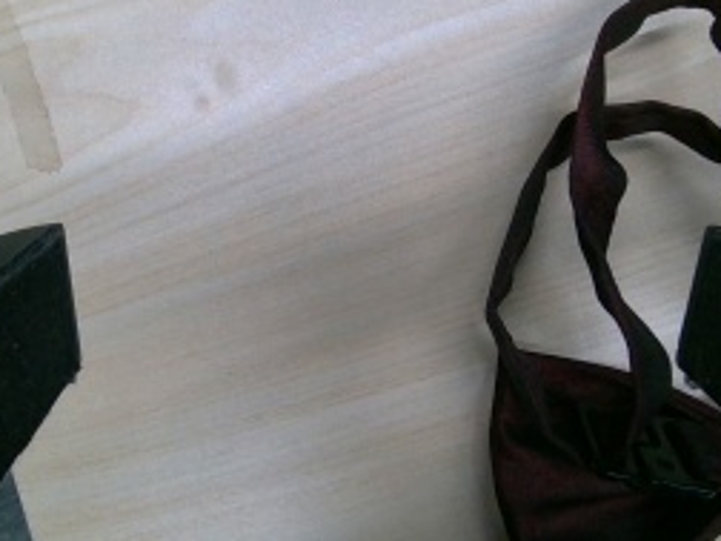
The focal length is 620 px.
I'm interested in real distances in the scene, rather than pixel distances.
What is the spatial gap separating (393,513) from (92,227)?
0.104 meters

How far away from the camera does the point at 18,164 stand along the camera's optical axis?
0.157m

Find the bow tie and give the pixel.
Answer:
(599, 473)

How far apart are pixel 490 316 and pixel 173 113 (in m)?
0.094

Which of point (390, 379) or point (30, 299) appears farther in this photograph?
point (390, 379)

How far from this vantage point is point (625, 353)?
152 mm

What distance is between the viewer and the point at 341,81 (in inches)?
6.09

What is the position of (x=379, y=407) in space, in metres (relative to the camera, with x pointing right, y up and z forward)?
(0.004, -0.033, 0.154)

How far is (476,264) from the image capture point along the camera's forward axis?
0.153 meters

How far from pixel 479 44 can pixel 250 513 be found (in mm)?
129

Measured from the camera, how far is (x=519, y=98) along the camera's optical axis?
0.153 m

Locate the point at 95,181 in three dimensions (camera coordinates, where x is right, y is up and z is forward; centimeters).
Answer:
(-6.8, 2.3, 15.6)

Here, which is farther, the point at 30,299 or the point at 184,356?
the point at 184,356

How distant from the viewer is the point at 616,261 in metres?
0.153

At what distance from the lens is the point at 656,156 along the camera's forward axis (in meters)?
0.153

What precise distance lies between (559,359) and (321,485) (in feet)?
0.212

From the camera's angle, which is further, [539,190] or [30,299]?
[539,190]

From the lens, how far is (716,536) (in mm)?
141
